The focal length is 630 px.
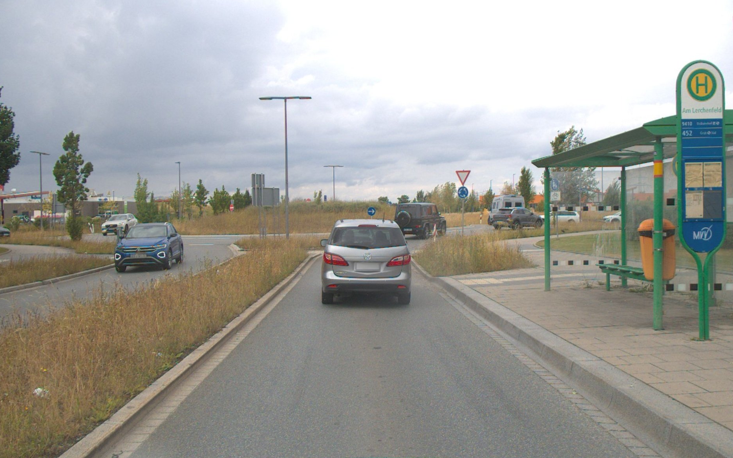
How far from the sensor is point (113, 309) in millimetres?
9146

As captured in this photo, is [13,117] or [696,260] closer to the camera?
[696,260]

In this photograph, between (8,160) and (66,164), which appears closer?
(8,160)

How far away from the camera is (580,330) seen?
799 cm

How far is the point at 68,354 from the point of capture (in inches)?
245

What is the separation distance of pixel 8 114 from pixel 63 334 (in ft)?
86.7

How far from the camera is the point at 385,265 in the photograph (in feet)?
38.2

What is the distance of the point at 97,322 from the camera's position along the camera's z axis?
8.87 meters

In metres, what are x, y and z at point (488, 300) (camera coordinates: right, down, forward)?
(2.18, 1.22, 11.36)

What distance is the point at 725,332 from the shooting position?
735cm

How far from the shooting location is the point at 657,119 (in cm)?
748

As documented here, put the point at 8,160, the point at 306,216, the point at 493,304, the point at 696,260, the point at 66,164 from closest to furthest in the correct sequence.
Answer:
1. the point at 493,304
2. the point at 696,260
3. the point at 8,160
4. the point at 66,164
5. the point at 306,216

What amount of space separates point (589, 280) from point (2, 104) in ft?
91.3

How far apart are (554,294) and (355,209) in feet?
127

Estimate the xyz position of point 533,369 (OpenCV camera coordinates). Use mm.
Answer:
(1805, 1445, 6867)

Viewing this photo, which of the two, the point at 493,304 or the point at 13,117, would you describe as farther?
the point at 13,117

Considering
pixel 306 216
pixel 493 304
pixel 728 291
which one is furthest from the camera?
pixel 306 216

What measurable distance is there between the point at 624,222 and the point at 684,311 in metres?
3.65

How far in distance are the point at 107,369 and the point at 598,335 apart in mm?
5474

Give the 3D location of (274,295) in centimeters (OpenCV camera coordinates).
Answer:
(-189, 131, 1307)

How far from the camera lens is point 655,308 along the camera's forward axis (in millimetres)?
9316

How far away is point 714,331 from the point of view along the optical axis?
736 cm

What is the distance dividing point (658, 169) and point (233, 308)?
6452mm
